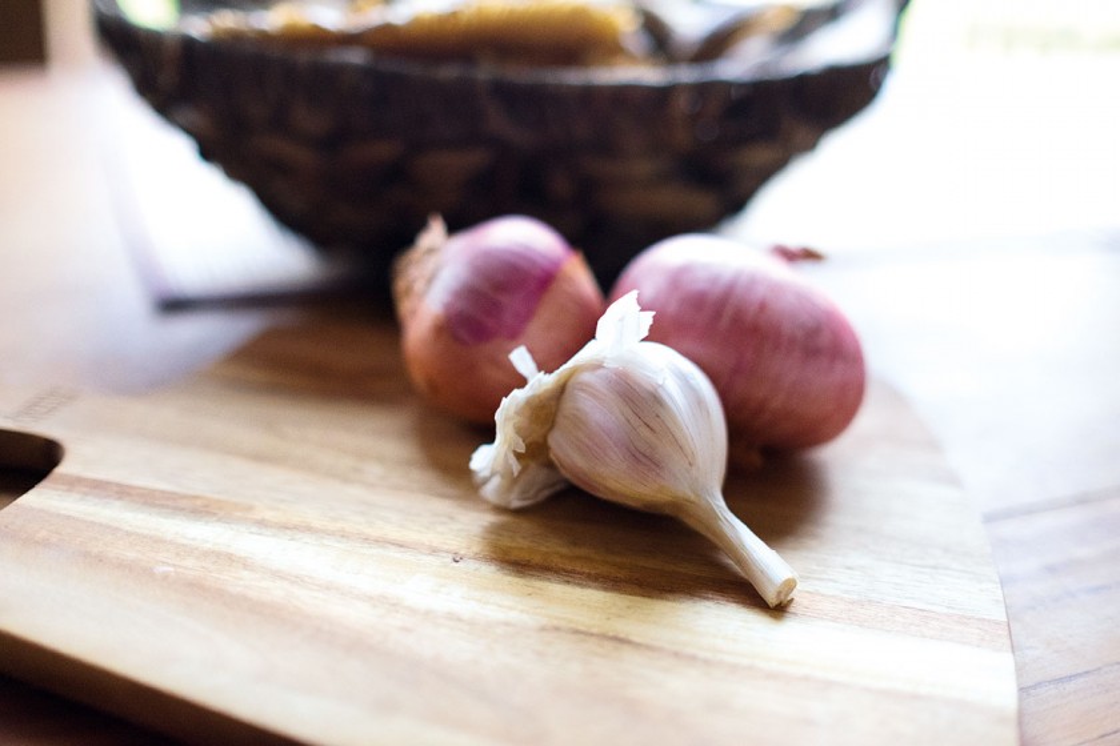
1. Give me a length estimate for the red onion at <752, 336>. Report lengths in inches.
At its longest, the red onion at <752, 336> measures roughly 2.6 inches.
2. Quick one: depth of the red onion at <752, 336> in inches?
Relative to the camera, the red onion at <752, 336> sits at a depth of 13.9 inches.
